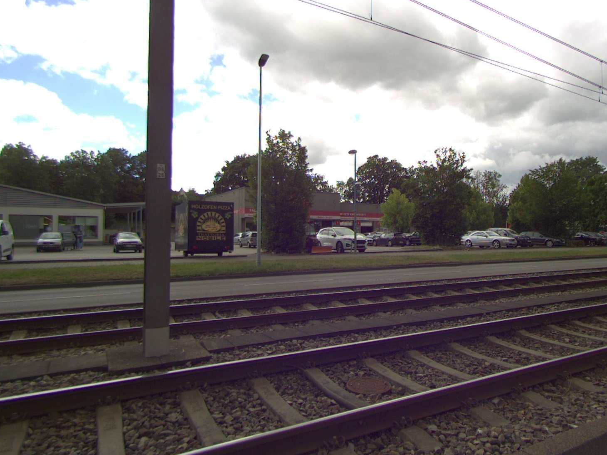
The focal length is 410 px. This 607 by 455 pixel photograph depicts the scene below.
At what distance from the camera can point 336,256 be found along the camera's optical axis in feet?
63.1

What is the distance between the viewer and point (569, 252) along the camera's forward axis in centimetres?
2590

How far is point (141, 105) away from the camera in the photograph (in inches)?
184

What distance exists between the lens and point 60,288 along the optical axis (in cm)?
1152

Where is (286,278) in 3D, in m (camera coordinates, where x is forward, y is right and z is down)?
(12.80, -0.52, 1.52)

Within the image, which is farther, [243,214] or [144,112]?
[243,214]

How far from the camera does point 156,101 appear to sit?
459 centimetres

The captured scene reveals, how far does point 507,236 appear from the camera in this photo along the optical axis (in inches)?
1261

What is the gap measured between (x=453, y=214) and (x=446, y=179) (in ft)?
9.19

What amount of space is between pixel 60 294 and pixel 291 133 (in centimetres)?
1762

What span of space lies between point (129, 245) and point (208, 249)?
1038 cm

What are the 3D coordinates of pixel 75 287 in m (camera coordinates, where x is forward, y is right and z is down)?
(11.58, -6.16, 1.56)

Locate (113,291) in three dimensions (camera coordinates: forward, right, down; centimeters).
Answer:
(1030, -459, 149)

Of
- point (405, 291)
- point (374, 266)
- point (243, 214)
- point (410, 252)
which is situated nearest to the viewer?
point (405, 291)

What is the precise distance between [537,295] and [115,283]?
1150cm

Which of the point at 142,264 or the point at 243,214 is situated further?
the point at 243,214

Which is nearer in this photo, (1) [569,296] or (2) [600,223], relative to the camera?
(1) [569,296]

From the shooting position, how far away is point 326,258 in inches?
732

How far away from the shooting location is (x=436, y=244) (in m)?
28.8

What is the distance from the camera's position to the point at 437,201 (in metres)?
29.3

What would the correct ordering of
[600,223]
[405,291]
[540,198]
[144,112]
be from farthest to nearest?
[600,223] > [540,198] > [405,291] > [144,112]

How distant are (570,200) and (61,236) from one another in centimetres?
4432

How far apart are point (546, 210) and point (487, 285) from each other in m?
33.5
